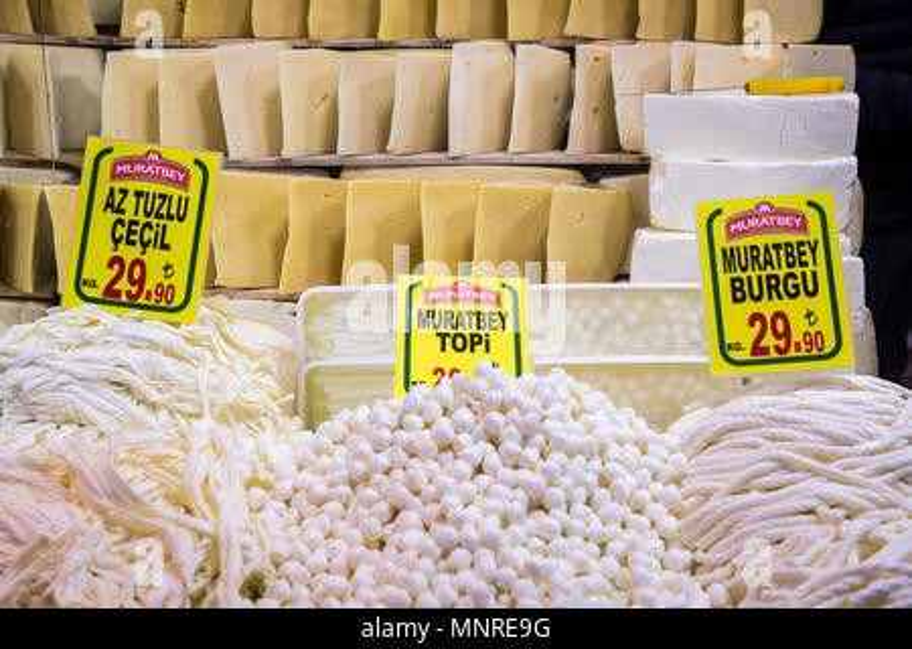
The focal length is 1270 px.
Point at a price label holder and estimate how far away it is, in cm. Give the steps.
Pixel: (142, 230)
Endpoints: (130, 311), (155, 147)
Size in pixels = sqrt((155 - 130)^2 + (311 - 147)^2) = 166 px
Physical size: about 13.8 cm
Distance = focal length * physical size / size in pixels = 1270 * 13.8 / 166 = 105.6 cm
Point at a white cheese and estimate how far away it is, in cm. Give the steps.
Pixel: (750, 126)
Endpoints: (645, 126), (856, 128)
Size in pixels = sqrt((856 - 645)^2 + (128 - 126)^2) = 211 px
Physical size: about 21.5 cm
Distance = focal length * physical size / size in pixels = 1270 * 21.5 / 211 = 129.4 cm
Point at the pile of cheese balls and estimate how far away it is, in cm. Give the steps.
Pixel: (481, 506)
Endpoints: (254, 514), (679, 497)
Size in pixels = sqrt((679 - 254)^2 + (514 - 497)^2) = 425 px
Physical size: about 29.6 cm
Distance = focal length * physical size / size in pixels = 1270 * 29.6 / 425 = 88.5 cm
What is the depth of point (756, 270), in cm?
101.0
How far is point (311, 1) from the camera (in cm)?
159.6
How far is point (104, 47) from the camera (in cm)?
150.5
